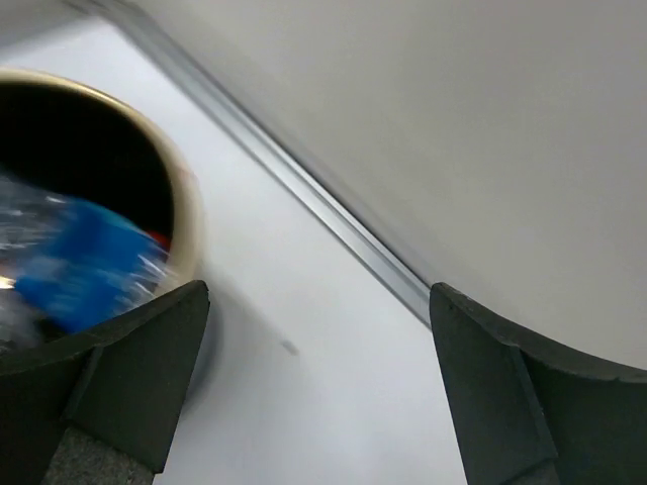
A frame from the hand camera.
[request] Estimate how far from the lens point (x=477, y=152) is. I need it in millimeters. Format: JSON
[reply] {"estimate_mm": 361}
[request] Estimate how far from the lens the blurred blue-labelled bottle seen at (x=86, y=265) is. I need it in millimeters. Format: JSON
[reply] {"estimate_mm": 267}
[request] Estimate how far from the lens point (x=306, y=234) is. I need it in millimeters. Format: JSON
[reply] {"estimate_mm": 532}
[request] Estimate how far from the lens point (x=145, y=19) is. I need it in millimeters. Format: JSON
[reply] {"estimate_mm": 641}
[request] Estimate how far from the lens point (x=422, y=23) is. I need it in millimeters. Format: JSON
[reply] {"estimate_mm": 327}
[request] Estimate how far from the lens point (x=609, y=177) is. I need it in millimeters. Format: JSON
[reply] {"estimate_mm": 289}
